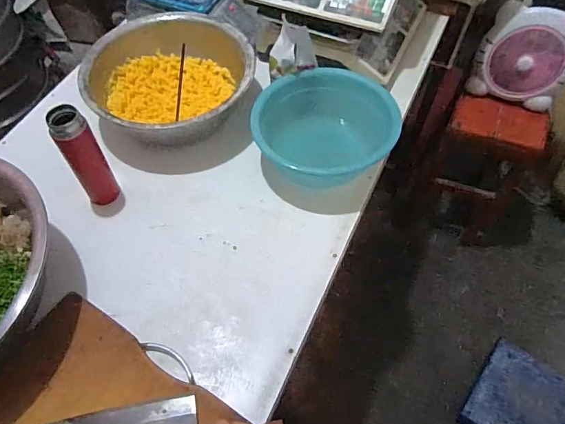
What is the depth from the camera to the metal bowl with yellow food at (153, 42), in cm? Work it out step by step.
Edges: (77, 78), (254, 78)
Actual size across the line of sight ≈ 38.4 cm
Size in the image = 254 − 77 = 177 px
Focal length ≈ 420 px
Depth = focal length × actual size ÷ size in the image = 420 × 38.4 ÷ 177 = 91.1 cm
